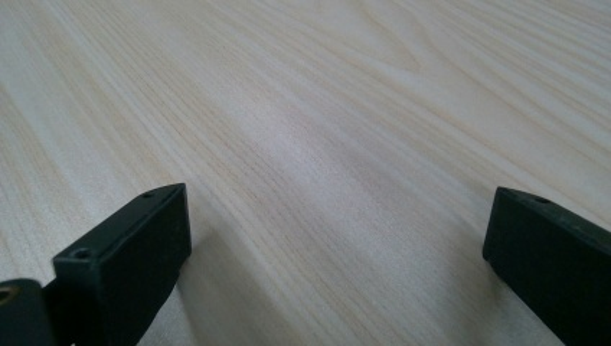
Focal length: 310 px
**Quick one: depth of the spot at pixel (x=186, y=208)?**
It's about 79 mm away.

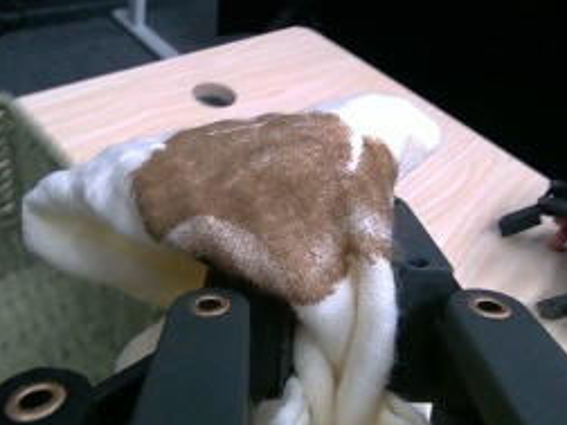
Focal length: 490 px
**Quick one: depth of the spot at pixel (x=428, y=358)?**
It's about 81 mm away.

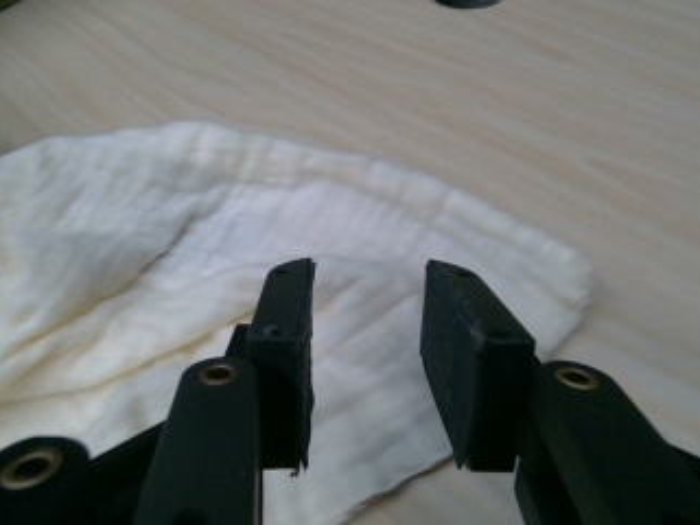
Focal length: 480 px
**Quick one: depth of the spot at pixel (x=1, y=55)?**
It's about 285 mm away.

